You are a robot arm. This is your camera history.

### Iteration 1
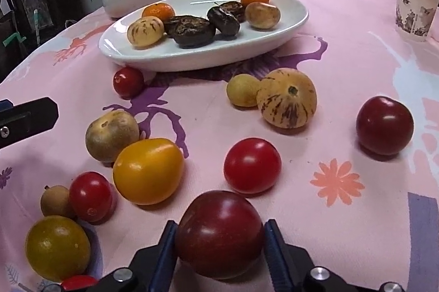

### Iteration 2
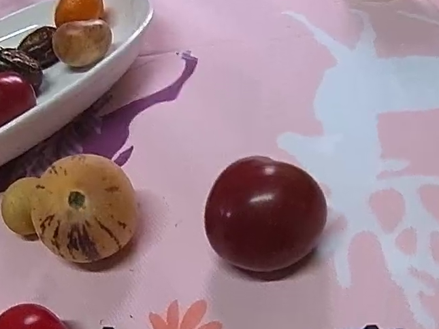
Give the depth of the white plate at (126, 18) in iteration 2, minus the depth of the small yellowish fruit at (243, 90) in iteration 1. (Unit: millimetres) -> 105
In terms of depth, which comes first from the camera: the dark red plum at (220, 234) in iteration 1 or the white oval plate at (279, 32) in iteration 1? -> dark red plum
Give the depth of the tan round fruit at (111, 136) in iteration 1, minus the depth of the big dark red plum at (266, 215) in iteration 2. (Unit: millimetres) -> 28
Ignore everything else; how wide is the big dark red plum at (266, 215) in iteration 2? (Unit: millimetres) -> 39
